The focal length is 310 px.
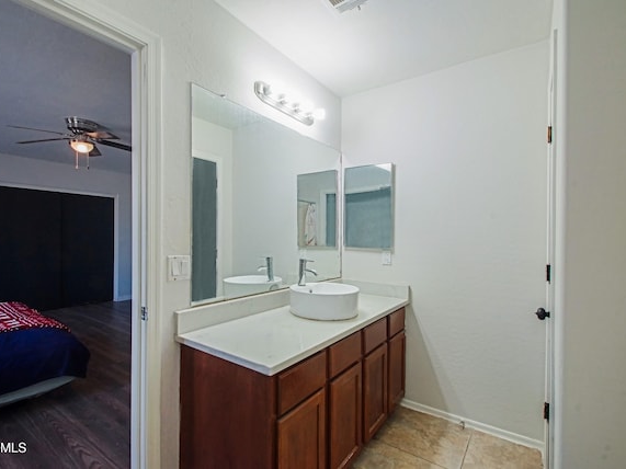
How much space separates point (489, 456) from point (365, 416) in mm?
766

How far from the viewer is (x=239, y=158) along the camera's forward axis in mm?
1774

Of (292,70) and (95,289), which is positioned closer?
(292,70)

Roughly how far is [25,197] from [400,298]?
5415mm

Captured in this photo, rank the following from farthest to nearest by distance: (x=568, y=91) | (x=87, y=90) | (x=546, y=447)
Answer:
(x=87, y=90) > (x=546, y=447) > (x=568, y=91)

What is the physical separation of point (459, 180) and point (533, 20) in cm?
88

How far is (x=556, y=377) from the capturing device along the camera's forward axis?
3.54ft

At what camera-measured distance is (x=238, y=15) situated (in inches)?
62.8

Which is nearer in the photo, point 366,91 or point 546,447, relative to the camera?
point 546,447

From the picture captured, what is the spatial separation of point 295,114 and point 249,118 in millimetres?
421

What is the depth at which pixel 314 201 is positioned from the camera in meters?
2.39

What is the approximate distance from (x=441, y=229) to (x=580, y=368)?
4.15 feet

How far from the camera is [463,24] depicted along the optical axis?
1.68 meters

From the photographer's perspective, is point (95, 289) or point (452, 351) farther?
point (95, 289)

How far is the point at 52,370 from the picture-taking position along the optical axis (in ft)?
7.00

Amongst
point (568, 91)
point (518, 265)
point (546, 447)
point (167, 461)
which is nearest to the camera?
point (568, 91)

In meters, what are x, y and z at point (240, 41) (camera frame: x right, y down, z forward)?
(-0.40, -1.05, 1.64)

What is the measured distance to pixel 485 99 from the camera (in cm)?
200

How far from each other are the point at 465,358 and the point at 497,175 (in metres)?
1.20

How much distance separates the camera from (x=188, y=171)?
1.39m

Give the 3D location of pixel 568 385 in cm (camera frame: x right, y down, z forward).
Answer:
(77, 46, 96)

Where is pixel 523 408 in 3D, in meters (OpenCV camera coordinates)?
(1.25, 1.04, 1.89)

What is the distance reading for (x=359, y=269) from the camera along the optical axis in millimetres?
2479
